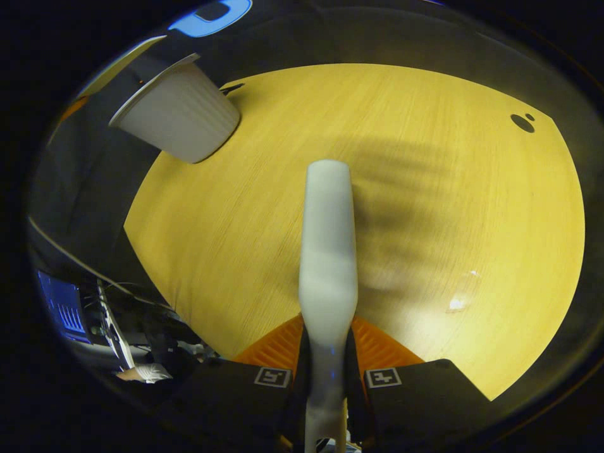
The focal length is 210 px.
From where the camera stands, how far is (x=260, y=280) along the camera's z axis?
23.5 cm

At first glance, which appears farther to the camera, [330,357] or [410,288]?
[410,288]

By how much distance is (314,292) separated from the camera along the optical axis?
10.2cm

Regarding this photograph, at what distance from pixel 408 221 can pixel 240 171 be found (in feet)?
0.823

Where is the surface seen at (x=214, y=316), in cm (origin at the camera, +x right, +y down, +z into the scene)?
(-13.3, 14.7, 25.1)

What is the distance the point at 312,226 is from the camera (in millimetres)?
120

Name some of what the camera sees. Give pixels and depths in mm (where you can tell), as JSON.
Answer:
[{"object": "wooden worktop", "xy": [425, 189], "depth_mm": 184}, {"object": "thin cable", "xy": [77, 261]}, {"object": "lit blue screen", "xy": [63, 307]}, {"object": "broom", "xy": [328, 252], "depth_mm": 110}]

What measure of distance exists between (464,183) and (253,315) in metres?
0.309

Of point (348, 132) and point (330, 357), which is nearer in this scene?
point (330, 357)

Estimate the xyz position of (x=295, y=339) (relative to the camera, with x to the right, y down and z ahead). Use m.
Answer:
(-0.006, 0.075, 0.102)

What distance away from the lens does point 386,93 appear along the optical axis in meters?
0.239

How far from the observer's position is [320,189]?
0.130 meters

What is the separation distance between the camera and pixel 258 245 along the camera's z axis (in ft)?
0.813

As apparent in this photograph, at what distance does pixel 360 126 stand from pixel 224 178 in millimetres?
226

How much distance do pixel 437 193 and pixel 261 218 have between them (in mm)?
212

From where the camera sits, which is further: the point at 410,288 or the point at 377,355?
the point at 410,288

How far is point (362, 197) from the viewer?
0.209m

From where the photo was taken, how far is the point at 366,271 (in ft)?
0.618
